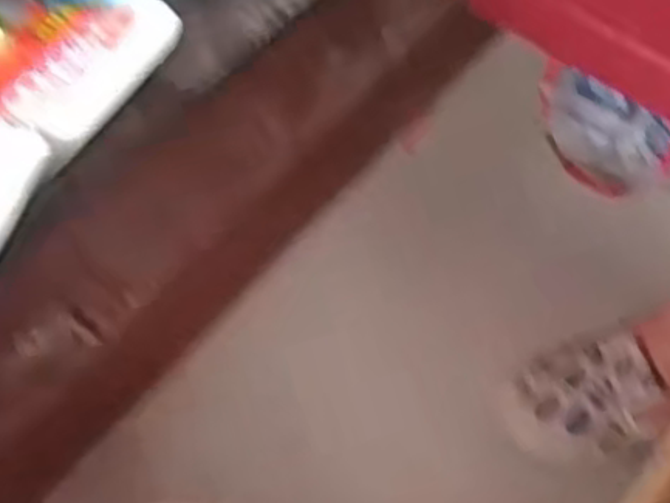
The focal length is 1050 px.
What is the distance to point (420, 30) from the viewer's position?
890 mm

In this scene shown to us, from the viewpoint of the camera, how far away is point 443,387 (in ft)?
2.823

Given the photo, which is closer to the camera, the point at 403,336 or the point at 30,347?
the point at 30,347

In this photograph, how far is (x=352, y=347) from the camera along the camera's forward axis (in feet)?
2.882

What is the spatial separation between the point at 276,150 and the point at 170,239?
0.380 ft

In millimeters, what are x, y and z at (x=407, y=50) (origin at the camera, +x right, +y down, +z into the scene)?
(62, -172, 895)

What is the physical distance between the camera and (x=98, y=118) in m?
0.402

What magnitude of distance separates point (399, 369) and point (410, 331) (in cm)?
3.2

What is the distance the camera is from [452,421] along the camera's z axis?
2.796 feet

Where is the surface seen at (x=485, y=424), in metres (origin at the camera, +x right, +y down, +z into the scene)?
(0.120, 0.138, 0.844)

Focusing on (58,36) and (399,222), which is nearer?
(58,36)

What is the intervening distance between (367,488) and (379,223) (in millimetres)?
216

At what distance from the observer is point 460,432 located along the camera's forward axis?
84.7 cm

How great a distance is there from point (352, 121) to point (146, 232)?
7.92 inches

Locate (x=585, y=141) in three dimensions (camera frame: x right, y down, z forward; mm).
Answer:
(224, -98, 921)

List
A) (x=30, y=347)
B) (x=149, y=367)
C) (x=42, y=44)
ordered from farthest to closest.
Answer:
(x=149, y=367)
(x=30, y=347)
(x=42, y=44)

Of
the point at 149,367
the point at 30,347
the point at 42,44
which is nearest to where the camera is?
the point at 42,44

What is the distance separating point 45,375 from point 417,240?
0.309 m

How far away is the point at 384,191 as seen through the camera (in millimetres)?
907

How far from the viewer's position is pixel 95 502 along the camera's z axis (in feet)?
2.778

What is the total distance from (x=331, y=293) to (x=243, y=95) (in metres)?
0.178

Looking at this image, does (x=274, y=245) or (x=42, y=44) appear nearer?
(x=42, y=44)

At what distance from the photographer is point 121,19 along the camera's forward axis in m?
0.416
